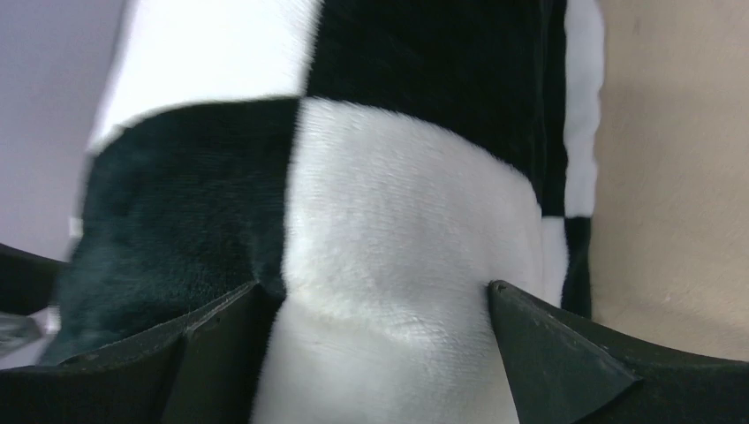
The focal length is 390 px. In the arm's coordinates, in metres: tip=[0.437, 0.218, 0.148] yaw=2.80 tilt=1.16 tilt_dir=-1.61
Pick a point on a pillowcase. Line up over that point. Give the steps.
Pillowcase: pixel (397, 212)
Where the gripper would land: (376, 285)
Offset right in the image ≈ 0.026 m
Offset up in the image ≈ 0.020 m
Image right, in the arm's axes = (cos(yaw), sin(yaw)) = (cos(2.80), sin(2.80)) = (-0.942, 0.335)
Image up, in the arm's axes = (-sin(yaw), cos(yaw)) = (-0.335, -0.942)
Move = offset right × image right + offset up × image up = 0.026 × (-0.942, 0.335) + 0.020 × (-0.335, -0.942) = (-0.031, -0.010) m
Target = tip + move = (0.437, 0.218) + (-0.031, -0.010) = (0.406, 0.208) m
Length of the move = √((-0.031)² + (-0.010)²) = 0.033 m
Lined up before the move (within 0.02 m)? 0.033 ≥ 0.02, so no
